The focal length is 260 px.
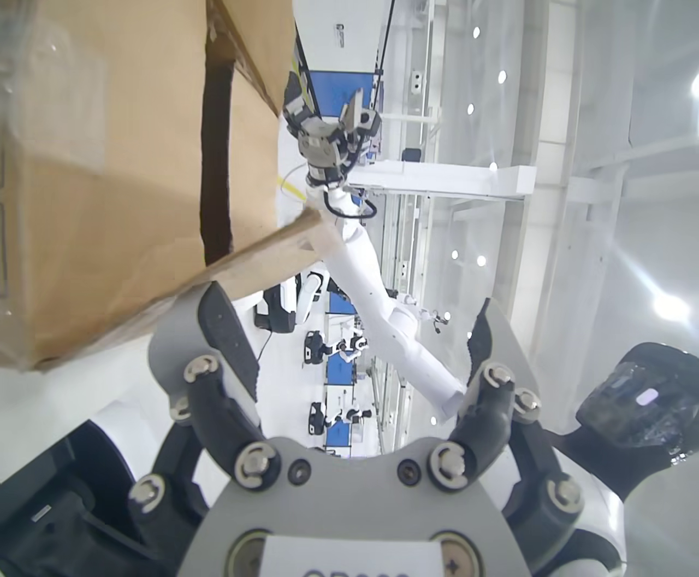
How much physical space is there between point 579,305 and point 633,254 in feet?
3.527

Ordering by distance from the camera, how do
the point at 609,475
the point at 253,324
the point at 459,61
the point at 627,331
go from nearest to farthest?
the point at 609,475, the point at 253,324, the point at 627,331, the point at 459,61

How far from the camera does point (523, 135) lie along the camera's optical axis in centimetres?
436.2

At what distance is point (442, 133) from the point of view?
18.208ft

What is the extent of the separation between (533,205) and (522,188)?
1.212 ft

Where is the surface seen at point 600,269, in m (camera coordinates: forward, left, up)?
(3.809, -3.748, 0.290)

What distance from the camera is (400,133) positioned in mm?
5533

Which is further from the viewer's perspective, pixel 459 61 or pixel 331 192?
pixel 459 61

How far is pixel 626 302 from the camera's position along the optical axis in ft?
10.993

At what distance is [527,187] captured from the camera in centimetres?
427.5

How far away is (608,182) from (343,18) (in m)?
4.301

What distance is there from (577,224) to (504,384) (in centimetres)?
566.3

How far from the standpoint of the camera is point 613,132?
3.466m

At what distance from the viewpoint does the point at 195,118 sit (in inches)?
6.77

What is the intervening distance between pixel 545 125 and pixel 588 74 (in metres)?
1.032

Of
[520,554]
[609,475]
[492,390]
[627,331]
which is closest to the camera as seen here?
[520,554]

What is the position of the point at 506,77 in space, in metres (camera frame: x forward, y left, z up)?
(4.428, -2.703, 3.794)

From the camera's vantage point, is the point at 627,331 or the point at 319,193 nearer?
the point at 319,193

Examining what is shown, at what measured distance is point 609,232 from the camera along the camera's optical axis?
3713 millimetres

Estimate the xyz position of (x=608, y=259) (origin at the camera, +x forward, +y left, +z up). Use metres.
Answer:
(3.717, -3.796, 0.433)

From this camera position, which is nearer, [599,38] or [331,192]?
[331,192]

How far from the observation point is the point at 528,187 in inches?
168.35

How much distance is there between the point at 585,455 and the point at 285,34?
755 mm
